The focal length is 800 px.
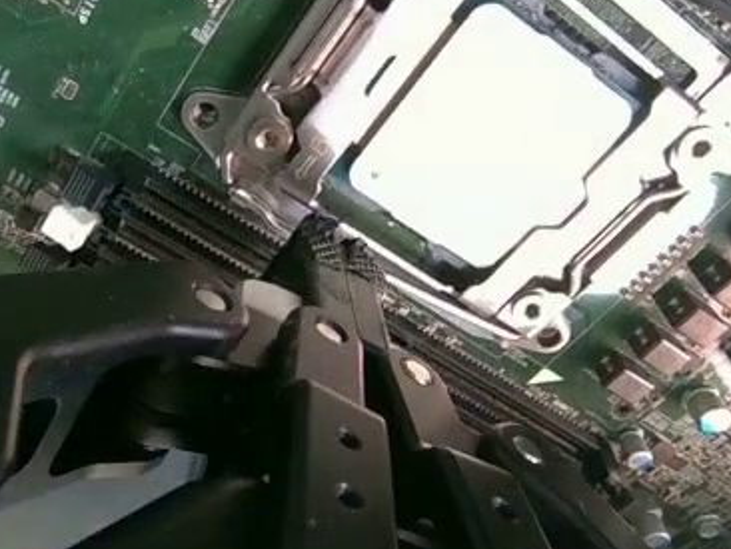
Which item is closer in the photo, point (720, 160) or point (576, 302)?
point (720, 160)

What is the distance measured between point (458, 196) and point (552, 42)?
0.107 ft

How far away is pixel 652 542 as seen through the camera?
21.8 centimetres

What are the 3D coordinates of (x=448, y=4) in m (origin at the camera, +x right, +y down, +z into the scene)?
(0.014, -0.047, 0.143)

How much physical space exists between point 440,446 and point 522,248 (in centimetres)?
7.2

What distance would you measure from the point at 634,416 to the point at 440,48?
0.360 ft

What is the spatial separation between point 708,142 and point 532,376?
66 mm

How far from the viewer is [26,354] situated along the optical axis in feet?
0.262

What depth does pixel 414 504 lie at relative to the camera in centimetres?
10.1

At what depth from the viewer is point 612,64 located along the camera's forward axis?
15.5cm

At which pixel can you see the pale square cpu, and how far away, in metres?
(512, 122), 0.154 metres

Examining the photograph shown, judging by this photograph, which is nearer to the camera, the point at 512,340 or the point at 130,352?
the point at 130,352

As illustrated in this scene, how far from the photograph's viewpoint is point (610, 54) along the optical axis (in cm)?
15.4

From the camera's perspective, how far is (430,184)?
160 millimetres

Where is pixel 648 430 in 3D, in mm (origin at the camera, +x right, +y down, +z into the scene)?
(71, 40, 208)

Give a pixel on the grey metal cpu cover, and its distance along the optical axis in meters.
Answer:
(672, 164), 0.164 meters

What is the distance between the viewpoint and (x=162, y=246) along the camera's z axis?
0.549 feet

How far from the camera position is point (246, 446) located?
0.104 metres

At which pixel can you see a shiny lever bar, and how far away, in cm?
(322, 34), 14.5 cm

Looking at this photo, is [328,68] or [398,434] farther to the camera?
[328,68]
